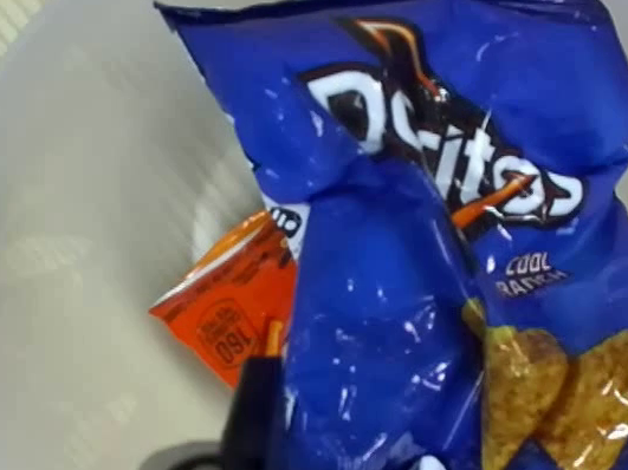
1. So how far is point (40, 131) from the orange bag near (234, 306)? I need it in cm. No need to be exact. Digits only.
7
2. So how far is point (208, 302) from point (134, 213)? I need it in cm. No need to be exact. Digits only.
4
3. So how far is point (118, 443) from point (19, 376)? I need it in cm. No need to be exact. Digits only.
5
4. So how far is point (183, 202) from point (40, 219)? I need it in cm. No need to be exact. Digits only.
6
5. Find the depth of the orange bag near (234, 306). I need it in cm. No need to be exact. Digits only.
25
